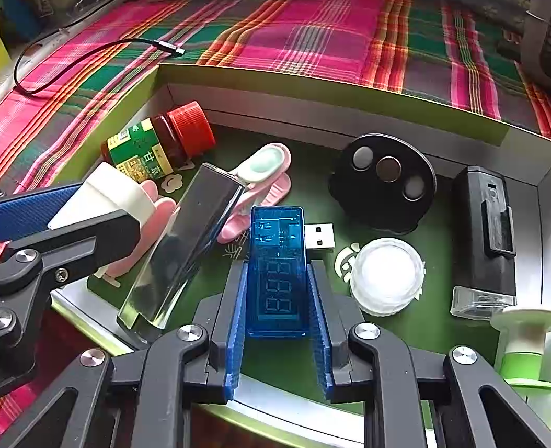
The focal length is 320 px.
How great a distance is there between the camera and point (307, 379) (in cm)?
11.1

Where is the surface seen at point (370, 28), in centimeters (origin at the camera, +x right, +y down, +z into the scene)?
(8.8, -17.6, 24.4)

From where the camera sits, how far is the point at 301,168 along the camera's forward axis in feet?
0.531

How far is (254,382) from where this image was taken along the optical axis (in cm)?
11.2

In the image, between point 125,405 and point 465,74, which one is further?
point 465,74

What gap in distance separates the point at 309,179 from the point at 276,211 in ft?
0.115

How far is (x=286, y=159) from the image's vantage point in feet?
0.458

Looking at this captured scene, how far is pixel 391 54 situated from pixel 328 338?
0.216 m

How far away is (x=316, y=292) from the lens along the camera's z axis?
10.2 cm

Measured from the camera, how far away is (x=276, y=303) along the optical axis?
11.7 cm

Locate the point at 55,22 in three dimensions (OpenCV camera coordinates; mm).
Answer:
(-380, -329, 370)

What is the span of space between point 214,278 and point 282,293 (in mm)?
34

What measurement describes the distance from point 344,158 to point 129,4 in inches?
17.49

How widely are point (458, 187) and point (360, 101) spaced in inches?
2.50

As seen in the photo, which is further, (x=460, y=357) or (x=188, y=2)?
(x=188, y=2)

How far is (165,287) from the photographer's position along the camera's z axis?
116mm

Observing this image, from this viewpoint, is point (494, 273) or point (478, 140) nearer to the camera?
point (494, 273)

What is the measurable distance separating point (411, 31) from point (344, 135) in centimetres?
17.7

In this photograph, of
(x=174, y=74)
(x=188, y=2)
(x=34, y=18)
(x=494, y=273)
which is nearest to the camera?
(x=494, y=273)

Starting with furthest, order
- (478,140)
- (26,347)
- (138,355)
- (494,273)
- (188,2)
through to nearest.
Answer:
1. (188,2)
2. (478,140)
3. (494,273)
4. (138,355)
5. (26,347)

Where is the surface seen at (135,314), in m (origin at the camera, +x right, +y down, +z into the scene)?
(-0.055, 0.037, 0.116)

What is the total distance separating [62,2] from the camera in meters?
0.348

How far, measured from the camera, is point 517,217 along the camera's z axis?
0.133 metres
